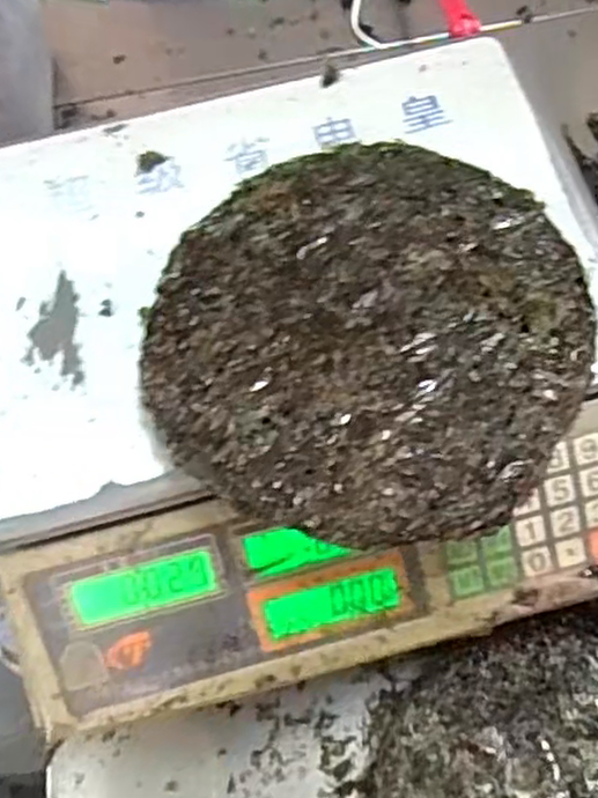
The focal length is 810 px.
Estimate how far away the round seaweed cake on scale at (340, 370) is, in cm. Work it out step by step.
Edge pixels: (141, 345), (595, 345)
True size ~ 20.9 cm
Apparent size = 595 - 141 = 454 px
Distance from the camera = focal length * true size / apparent size = 810 * 20.9 / 454 = 37.3 cm
